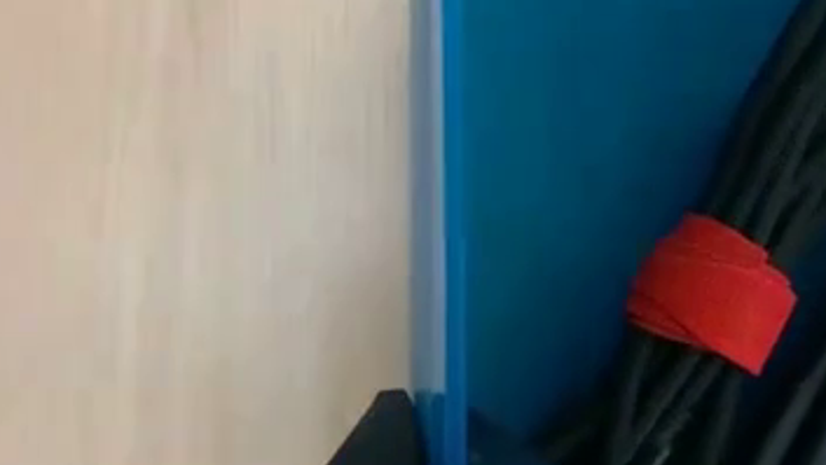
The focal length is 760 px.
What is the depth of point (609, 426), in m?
0.120
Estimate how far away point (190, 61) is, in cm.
15.5
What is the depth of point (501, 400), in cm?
13.5
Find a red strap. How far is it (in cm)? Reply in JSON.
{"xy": [712, 300], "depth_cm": 11.6}
